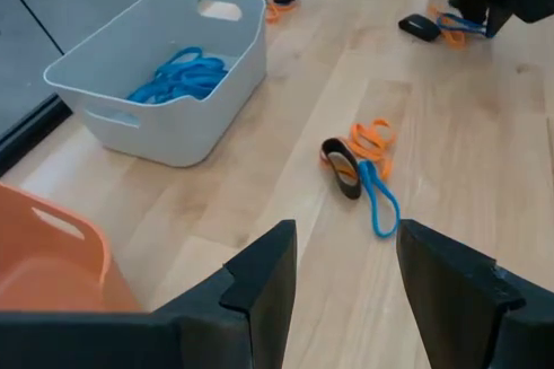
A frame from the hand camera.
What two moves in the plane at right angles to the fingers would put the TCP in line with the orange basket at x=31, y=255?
8.9 in to the left; 3.7 in down
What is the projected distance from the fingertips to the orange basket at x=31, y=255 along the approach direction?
5.6 in
